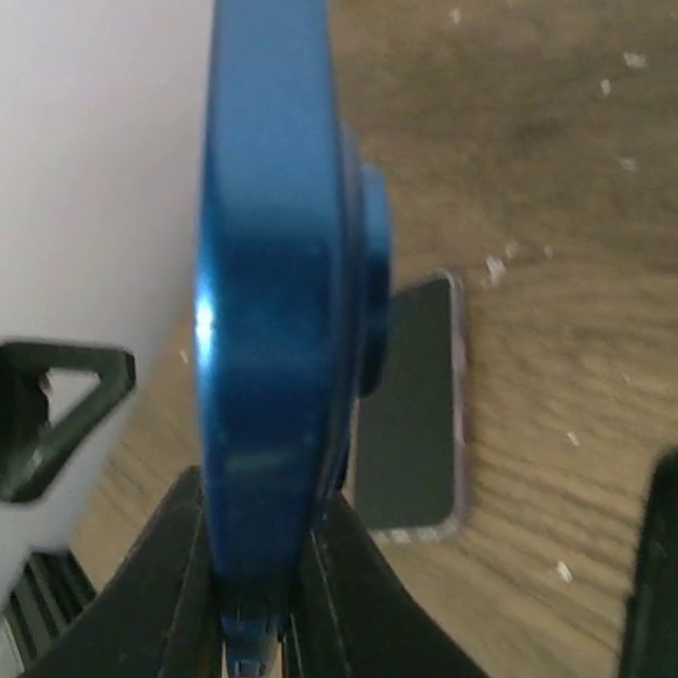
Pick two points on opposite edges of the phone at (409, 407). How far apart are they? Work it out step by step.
True size ~ 14.7 cm
Endpoints: (409, 287), (409, 540)
Size in pixels = 540 - 287 = 253 px
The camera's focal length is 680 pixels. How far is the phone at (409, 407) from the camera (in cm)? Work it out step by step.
Depth = focal length * true size / size in pixels = 680 * 14.7 / 253 = 39.5 cm
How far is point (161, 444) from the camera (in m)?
0.589
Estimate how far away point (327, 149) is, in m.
0.049
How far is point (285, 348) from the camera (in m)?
0.046
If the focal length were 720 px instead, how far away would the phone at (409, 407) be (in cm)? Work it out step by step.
Depth = focal length * true size / size in pixels = 720 * 14.7 / 253 = 41.8 cm
